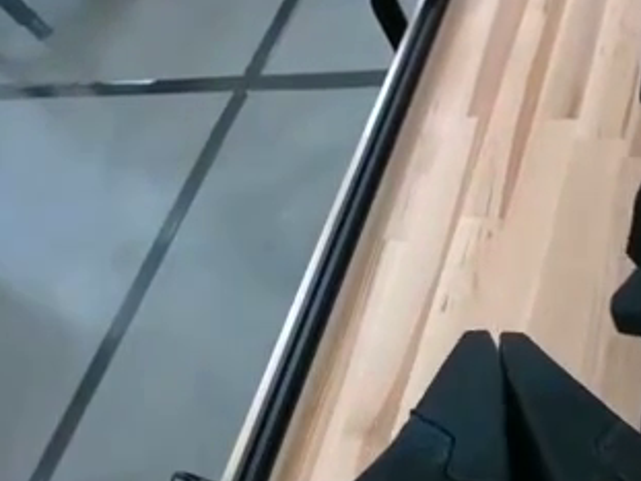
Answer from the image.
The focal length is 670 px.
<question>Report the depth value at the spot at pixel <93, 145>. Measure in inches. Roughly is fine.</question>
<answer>about 105 in</answer>
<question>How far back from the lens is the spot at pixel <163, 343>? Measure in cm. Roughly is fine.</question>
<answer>about 195 cm</answer>
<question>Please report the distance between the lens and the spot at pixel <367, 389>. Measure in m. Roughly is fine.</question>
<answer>about 0.55 m</answer>
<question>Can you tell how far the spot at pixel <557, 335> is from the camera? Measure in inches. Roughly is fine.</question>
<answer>about 19 in</answer>
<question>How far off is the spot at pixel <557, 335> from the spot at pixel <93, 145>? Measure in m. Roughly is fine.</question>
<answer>about 2.43 m</answer>
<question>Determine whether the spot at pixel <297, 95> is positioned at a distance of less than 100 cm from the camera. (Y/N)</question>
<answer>N</answer>
